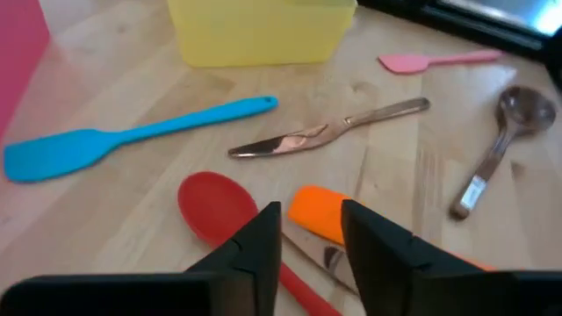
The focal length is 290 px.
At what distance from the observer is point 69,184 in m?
0.189

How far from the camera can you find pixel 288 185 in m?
0.218

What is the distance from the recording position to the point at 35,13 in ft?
0.826

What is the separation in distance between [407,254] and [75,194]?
8.09 inches

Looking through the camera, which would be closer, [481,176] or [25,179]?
[25,179]

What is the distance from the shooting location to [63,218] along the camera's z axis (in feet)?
0.575

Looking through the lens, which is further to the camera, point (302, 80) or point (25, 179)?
point (302, 80)

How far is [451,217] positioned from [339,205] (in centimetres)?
9.4

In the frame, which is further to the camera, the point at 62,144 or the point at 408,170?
the point at 408,170

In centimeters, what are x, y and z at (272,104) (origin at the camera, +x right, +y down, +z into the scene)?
(-1.0, -5.3, 26.2)

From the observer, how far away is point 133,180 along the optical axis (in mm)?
199

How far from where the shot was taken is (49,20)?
296mm

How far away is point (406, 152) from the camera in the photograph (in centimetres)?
26.1

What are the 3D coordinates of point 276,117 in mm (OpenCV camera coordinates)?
(-7, -41, 262)

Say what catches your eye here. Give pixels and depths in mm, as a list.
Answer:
- brown spoon [529, 109]: 316 mm
- blue spatula [133, 139]: 216 mm
- pink spatula [430, 60]: 368 mm
- red spoon [212, 206]: 184 mm
- orange spatula [318, 211]: 204 mm
- copper knife [325, 134]: 256 mm

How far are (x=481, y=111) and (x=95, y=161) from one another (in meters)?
0.385

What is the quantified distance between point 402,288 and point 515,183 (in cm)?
27.1

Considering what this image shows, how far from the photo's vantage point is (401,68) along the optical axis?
1.133 ft
